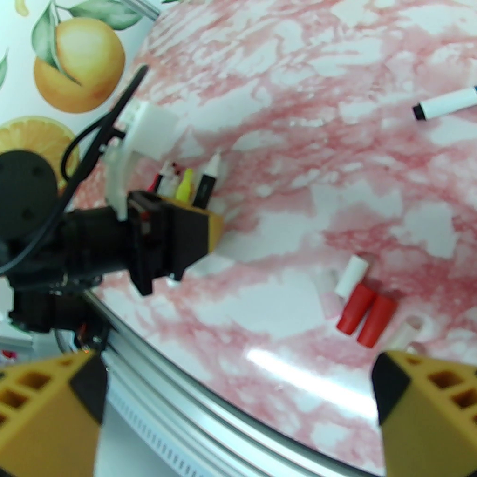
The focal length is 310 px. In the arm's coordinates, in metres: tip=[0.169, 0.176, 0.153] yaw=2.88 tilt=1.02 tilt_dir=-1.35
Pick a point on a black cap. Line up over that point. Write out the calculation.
Black cap: pixel (418, 112)
Where the gripper would land: (367, 350)
Error right in the picture ≈ 0.080 m
Error up in the picture ≈ 0.174 m
Picture right, in the arm's axes = (cos(yaw), sin(yaw)) = (cos(2.88), sin(2.88)) = (-0.966, 0.259)
Picture up, in the arm's axes = (-sin(yaw), cos(yaw)) = (-0.259, -0.966)
Move = error right · picture right + error up · picture up = 0.080 · (-0.966, 0.259) + 0.174 · (-0.259, -0.966) = (-0.122, -0.147) m
Target = tip + move = (0.169, 0.176) + (-0.122, -0.147) = (0.047, 0.029) m
Distance to move = √((-0.122)² + (-0.147)²) = 0.191 m
Already lined up (within 0.02 m)? 0.191 ≥ 0.02, so no
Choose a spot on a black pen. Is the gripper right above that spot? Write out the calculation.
Black pen: pixel (453, 101)
Where the gripper would land: (367, 350)
Error right in the picture ≈ 0.115 m
Error up in the picture ≈ 0.174 m
Picture right, in the arm's axes = (cos(yaw), sin(yaw)) = (cos(2.88), sin(2.88)) = (-0.966, 0.259)
Picture up, in the arm's axes = (-sin(yaw), cos(yaw)) = (-0.259, -0.966)
Move = error right · picture right + error up · picture up = 0.115 · (-0.966, 0.259) + 0.174 · (-0.259, -0.966) = (-0.156, -0.138) m
Target = tip + move = (0.169, 0.176) + (-0.156, -0.138) = (0.013, 0.038) m
Distance to move = √((-0.156)² + (-0.138)²) = 0.208 m
Lined up (within 0.02 m)? 0.208 ≥ 0.02, so no
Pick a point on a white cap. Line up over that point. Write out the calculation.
White cap: pixel (356, 269)
Where the gripper would land: (367, 350)
Error right in the picture ≈ 0.000 m
Error up in the picture ≈ 0.061 m
Picture right, in the arm's axes = (cos(yaw), sin(yaw)) = (cos(2.88), sin(2.88)) = (-0.966, 0.259)
Picture up, in the arm's axes = (-sin(yaw), cos(yaw)) = (-0.259, -0.966)
Move = error right · picture right + error up · picture up = 0.000 · (-0.966, 0.259) + 0.061 · (-0.259, -0.966) = (-0.016, -0.059) m
Target = tip + move = (0.169, 0.176) + (-0.016, -0.059) = (0.153, 0.117) m
Distance to move = √((-0.016)² + (-0.059)²) = 0.061 m
Already lined up (within 0.02 m)? 0.061 ≥ 0.02, so no
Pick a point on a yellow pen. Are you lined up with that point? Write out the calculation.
Yellow pen: pixel (184, 191)
Where the gripper would land: (367, 350)
Error right in the picture ≈ -0.187 m
Error up in the picture ≈ 0.184 m
Picture right, in the arm's axes = (cos(yaw), sin(yaw)) = (cos(2.88), sin(2.88)) = (-0.966, 0.259)
Picture up, in the arm's axes = (-sin(yaw), cos(yaw)) = (-0.259, -0.966)
Move = error right · picture right + error up · picture up = -0.187 · (-0.966, 0.259) + 0.184 · (-0.259, -0.966) = (0.133, -0.226) m
Target = tip + move = (0.169, 0.176) + (0.133, -0.226) = (0.302, -0.050) m
Distance to move = √(0.133² + (-0.226)²) = 0.262 m
Lined up (within 0.02 m)? 0.262 ≥ 0.02, so no
